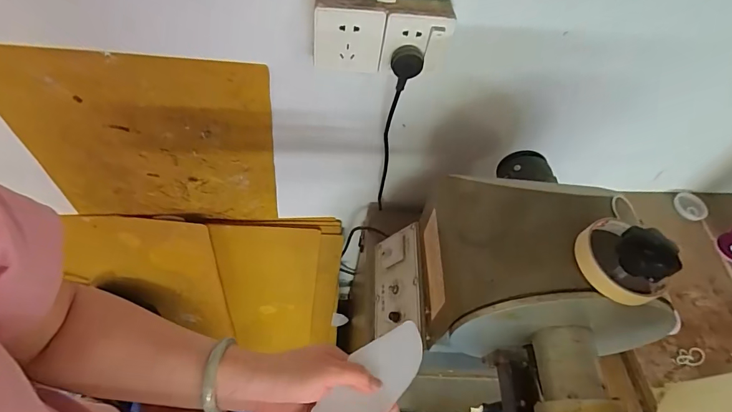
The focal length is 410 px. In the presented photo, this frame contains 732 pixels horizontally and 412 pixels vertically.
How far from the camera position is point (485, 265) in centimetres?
43.5

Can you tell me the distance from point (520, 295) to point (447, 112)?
0.361m

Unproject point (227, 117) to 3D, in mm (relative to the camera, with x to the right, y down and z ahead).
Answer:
(-217, -139, 640)

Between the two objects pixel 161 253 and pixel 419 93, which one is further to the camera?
pixel 161 253

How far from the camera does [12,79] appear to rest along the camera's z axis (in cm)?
55.1

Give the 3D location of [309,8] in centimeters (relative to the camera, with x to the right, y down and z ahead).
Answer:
(-6.4, -22.3, 45.9)

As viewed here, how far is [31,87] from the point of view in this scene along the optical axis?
0.565m

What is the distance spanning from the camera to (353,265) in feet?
3.697

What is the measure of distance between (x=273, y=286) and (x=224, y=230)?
19.9 centimetres

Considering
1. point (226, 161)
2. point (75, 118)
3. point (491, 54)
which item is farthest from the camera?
point (226, 161)

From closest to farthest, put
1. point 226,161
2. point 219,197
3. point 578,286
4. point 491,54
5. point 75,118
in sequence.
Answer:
point 578,286
point 491,54
point 75,118
point 226,161
point 219,197

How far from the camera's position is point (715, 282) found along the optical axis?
815mm

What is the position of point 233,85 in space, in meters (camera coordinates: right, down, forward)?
(-0.193, -0.175, 0.592)

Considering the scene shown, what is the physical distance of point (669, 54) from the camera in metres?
0.612

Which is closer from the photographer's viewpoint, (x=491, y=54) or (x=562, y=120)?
(x=491, y=54)

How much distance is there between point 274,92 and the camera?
0.621 metres

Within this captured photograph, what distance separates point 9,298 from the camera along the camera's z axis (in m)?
0.246

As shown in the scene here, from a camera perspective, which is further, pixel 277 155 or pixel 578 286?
pixel 277 155

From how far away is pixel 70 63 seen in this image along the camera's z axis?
1.781ft

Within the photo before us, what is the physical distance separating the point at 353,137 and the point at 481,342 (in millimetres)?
389

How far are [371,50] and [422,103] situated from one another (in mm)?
149

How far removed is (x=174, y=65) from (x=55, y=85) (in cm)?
17.3

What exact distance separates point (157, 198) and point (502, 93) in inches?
26.38
